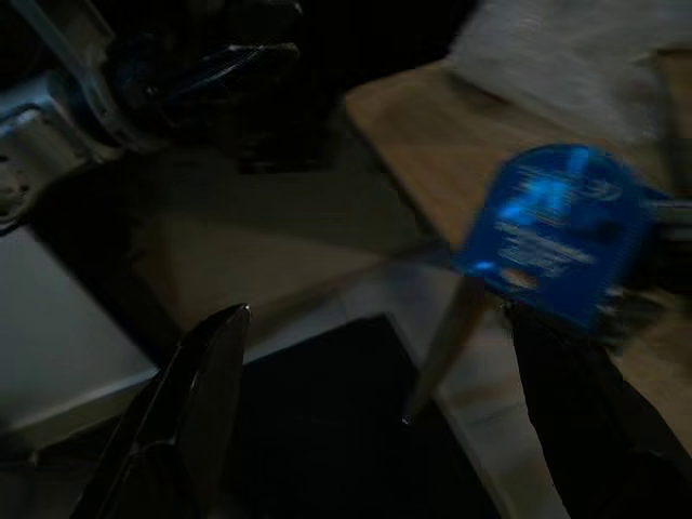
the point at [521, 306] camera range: 10.4 cm
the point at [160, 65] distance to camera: 20.8 cm
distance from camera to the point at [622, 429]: 6.8 cm
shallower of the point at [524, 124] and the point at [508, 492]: The point at [524, 124]
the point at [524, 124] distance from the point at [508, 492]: 71.0 cm
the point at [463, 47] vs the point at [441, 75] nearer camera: The point at [463, 47]
